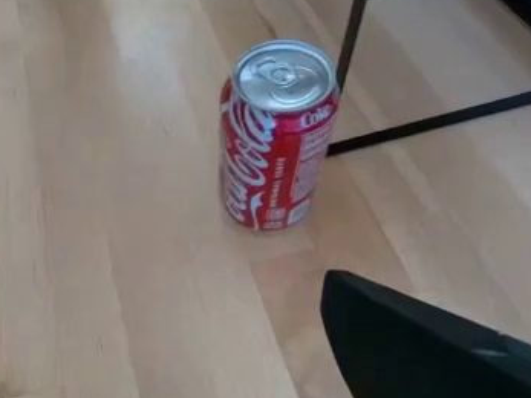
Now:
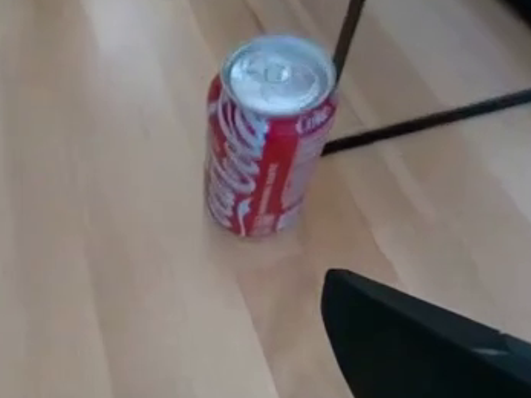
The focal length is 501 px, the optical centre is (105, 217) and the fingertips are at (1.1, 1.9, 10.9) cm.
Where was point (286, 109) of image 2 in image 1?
[291, 106]
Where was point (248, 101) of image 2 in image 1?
[256, 100]
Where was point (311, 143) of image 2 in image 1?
[315, 138]
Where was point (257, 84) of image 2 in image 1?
[265, 85]
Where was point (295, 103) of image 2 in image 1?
[299, 101]
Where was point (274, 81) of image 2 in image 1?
[280, 82]
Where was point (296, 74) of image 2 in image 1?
[300, 75]
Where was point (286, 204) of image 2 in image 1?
[296, 198]
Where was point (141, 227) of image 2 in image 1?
[160, 222]
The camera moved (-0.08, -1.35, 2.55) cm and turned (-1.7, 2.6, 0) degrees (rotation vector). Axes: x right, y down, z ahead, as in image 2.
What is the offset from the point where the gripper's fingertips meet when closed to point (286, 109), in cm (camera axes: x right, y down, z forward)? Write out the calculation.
In image 1: (291, 106)
Lens distortion: small
Without the rotation = (291, 106) rotated by (1.7, -2.6, 0) degrees = (267, 92)
Disparity in x = 267 - 286 = -19 px
Pixels from centre = 267 - 105 = 162 px
Depth = (focal length * move right - pixels from centre * move ahead) / disparity = (501 * (-0.08) - 162 * 2.55) / (-19) = (-40.08 - 413.1) / (-19) = -453.18 / (-19) = 23.9 cm
Right of the camera = (x - centre x) * depth / focal length = (286 - 105) * 23.9 / 501 = 8.6 cm
Down from the camera = (y - centre y) * depth / focal length = (109 - 217) * 23.9 / 501 = -5.2 cm
From the fingertips = (right, down, depth) - fingertips = (8.6, -5.2, 23.9) - (1.1, 1.9, 10.9) = (7.5, -7.1, 13.0) cm
If I closed now, would that point be between the fingertips? no
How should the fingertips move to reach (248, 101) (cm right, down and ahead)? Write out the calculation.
In image 1: (256, 100)
Lens distortion: small
Without the rotation = (256, 100) rotated by (1.7, -2.6, 0) degrees = (233, 86)
Disparity in x = 233 - 248 = -15 px
Pixels from centre = 233 - 105 = 128 px
Depth = (focal length * move right - pixels from centre * move ahead) / disparity = (501 * (-0.08) - 128 * 2.55) / (-15) = (-40.08 - 326.4) / (-15) = -366.48 / (-15) = 24.4 cm
Right of the camera = (x - centre x) * depth / focal length = (248 - 105) * 24.4 / 501 = 7.0 cm
Down from the camera = (y - centre y) * depth / focal length = (101 - 217) * 24.4 / 501 = -5.6 cm
From the fingertips = (right, down, depth) - fingertips = (7.0, -5.6, 24.4) - (1.1, 1.9, 10.9) = (5.9, -7.5, 13.5) cm
If I closed now, would that point be between the fingertips? no
